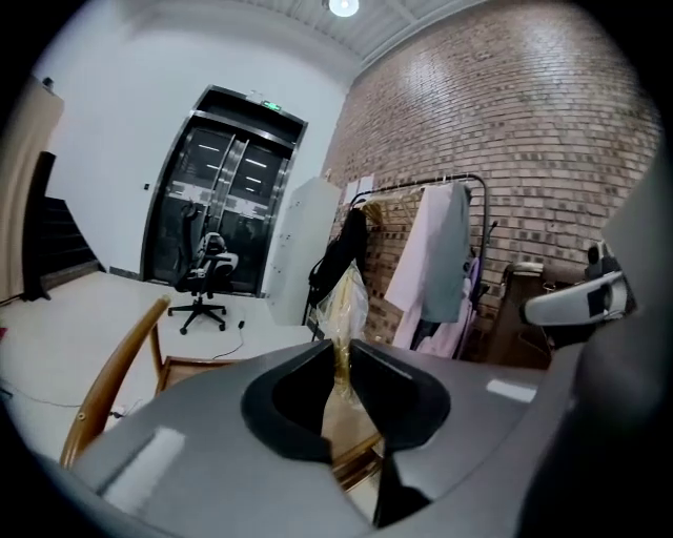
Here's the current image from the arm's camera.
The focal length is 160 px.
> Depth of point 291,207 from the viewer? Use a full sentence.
Point 291,207 sits 216 cm from the camera.
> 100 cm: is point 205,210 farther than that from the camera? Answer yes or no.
yes
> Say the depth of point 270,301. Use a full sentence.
From the lens, point 270,301 is about 215 cm away.
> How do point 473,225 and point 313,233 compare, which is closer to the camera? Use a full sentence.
Of point 473,225 and point 313,233, the shallower in depth is point 473,225.
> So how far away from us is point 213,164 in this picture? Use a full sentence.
In camera coordinates, point 213,164 has a depth of 188 cm.
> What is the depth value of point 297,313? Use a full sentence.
In this image, the depth of point 297,313 is roughly 187 cm.
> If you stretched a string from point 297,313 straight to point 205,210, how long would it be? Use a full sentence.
As the crow flies, point 297,313 to point 205,210 is 210 cm.
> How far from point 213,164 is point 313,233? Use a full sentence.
distance from point 313,233 to point 213,164 is roughly 206 cm
